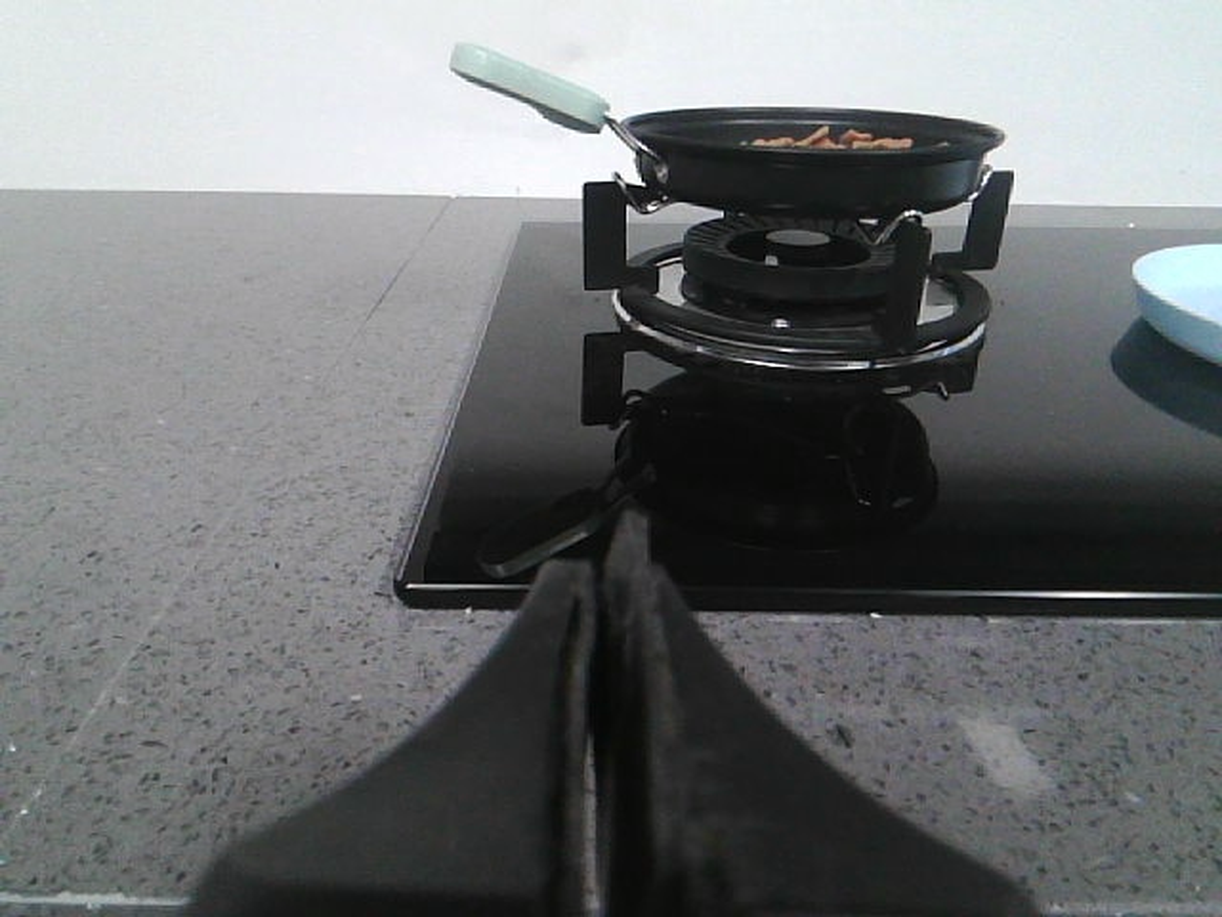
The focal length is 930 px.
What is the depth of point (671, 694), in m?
0.084
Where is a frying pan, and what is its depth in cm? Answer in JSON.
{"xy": [697, 157], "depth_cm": 36.9}
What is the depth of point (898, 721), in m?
0.212
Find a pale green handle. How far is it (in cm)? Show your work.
Location: (562, 100)
Endpoints: (453, 55), (604, 120)
Apparent size = √((604 − 453)² + (120 − 55)²) = 164 px
Physical size ≈ 6.2 cm
Distance from the camera = focal length × physical size / apparent size = 930 × 6.2 / 164 = 35.2 cm
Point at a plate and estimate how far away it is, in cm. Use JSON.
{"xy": [1177, 277], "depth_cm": 47.4}
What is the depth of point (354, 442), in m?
0.334
